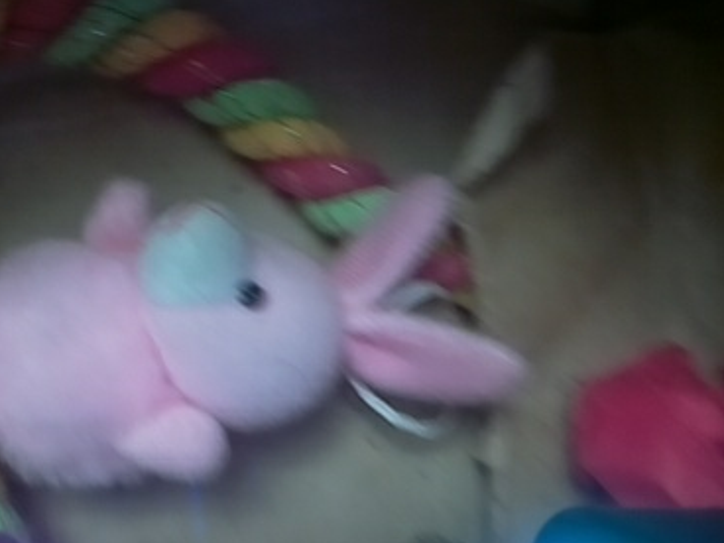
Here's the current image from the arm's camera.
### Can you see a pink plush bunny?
yes

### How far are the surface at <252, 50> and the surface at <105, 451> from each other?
8.3 cm

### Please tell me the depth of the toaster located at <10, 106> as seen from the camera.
not found

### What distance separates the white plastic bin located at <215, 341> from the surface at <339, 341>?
no white plastic bin in view

